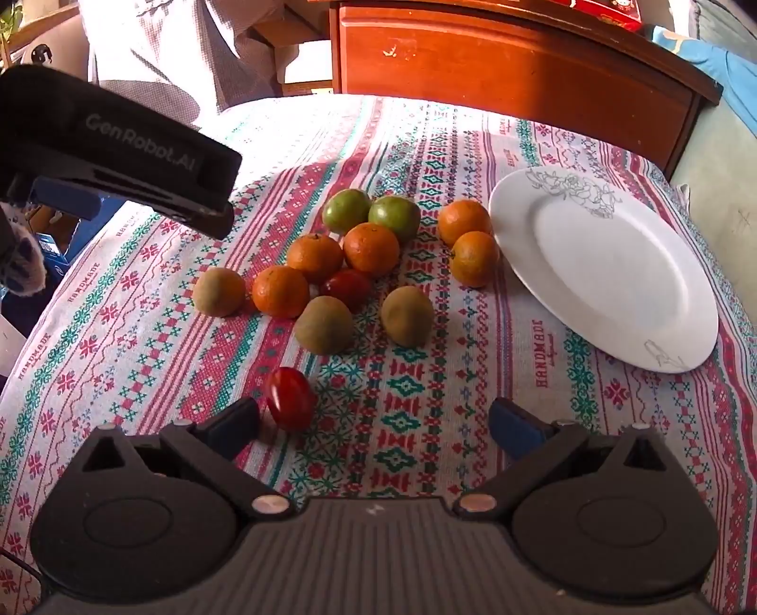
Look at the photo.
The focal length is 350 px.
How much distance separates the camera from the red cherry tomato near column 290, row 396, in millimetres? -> The red cherry tomato near column 290, row 396 has a depth from the camera of 139 millimetres.
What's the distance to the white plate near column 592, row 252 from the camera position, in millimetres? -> The white plate near column 592, row 252 is at a depth of 218 millimetres.
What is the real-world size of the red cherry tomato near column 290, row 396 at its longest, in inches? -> Judging from the image, the red cherry tomato near column 290, row 396 is about 1.1 inches long.
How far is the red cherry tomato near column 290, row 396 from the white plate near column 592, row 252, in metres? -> A string stretched from the red cherry tomato near column 290, row 396 to the white plate near column 592, row 252 would measure 0.224 metres.
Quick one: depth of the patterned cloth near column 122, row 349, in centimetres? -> From the viewpoint of this photo, the patterned cloth near column 122, row 349 is 17.2 centimetres away.
